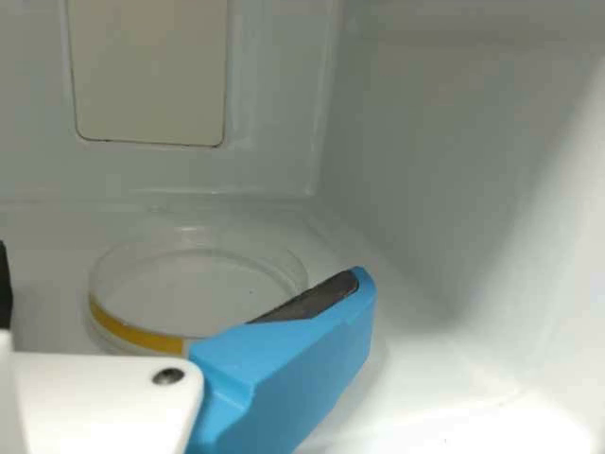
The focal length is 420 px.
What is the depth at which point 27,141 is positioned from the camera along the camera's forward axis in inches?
12.29

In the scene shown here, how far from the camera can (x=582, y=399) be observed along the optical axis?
0.16 metres

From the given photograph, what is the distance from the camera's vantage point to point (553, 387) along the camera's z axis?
6.64 inches

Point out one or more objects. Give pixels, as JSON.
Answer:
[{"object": "petri dish", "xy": [190, 285]}]

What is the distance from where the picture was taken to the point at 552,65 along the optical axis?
0.550 ft

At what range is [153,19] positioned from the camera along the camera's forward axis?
30.1 centimetres

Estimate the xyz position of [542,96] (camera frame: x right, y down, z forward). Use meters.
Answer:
(0.096, -0.052, 0.172)

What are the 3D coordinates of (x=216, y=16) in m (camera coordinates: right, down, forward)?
(-0.062, -0.152, 0.310)

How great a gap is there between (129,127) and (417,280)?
0.785 ft

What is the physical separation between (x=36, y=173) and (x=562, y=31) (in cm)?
34.0

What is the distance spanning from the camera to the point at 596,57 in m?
0.15

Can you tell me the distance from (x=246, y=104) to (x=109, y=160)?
0.377ft

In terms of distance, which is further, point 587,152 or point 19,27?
point 19,27

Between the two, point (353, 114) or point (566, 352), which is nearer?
point (566, 352)

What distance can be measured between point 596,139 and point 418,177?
105 mm

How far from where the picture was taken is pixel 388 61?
0.906 ft

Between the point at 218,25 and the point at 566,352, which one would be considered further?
the point at 218,25

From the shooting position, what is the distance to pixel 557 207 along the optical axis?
16.7 cm
